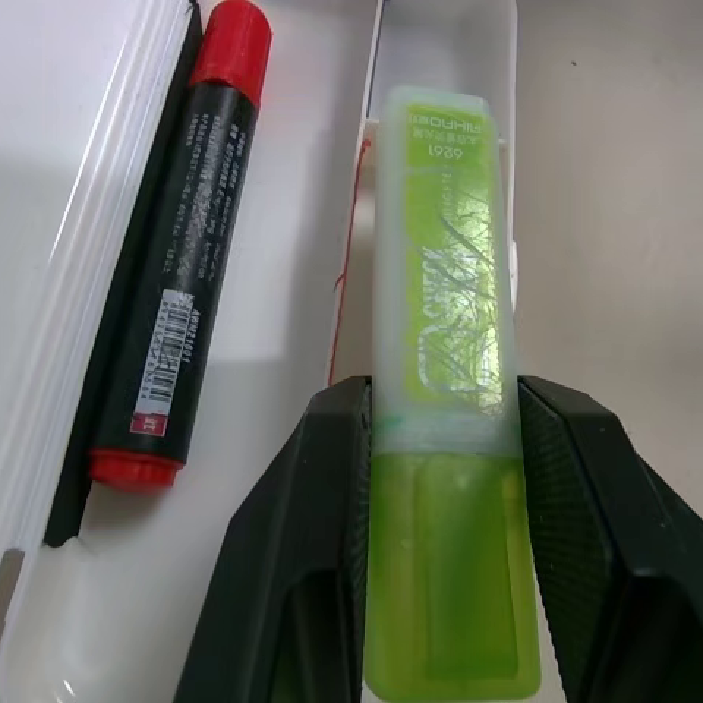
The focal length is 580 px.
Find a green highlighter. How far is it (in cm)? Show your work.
Location: (448, 425)
Edges: (375, 394), (517, 394)
Size in the image = 517 - 375 = 142 px
True size: about 2.3 cm
Depth = focal length * true size / size in the image = 580 * 2.3 / 142 = 9.4 cm
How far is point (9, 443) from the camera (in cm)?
10.0
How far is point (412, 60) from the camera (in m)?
0.152
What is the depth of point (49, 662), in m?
0.102
